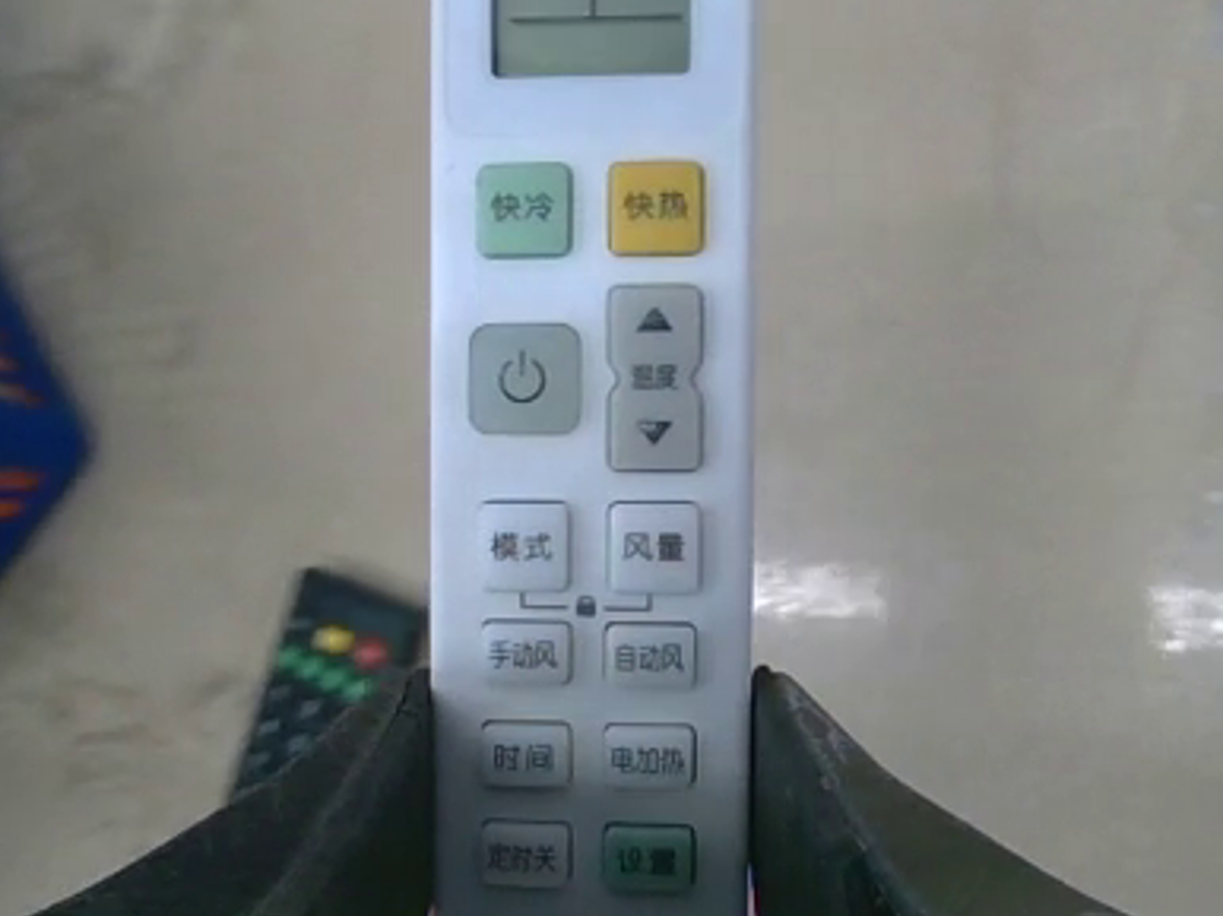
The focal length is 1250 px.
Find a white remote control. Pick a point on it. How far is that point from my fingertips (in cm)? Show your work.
Where the fingertips would meet: at (596, 698), depth ≈ 14.9 cm
White remote control: at (590, 337), depth ≈ 13.0 cm
Ahead = object depth − fingertip depth = 13.0 − 14.9 = -1.9 cm
Right of the fingertips ≈ 0.0 cm
Down from the fingertips ≈ -4.0 cm
Distance = √(ahead² + right² + down²) = √((-1.9)² + 0.0² + (-4.0)²) = 4.4 cm
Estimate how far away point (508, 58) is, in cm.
12.9
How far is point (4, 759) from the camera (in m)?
0.463
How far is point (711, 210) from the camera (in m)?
0.130
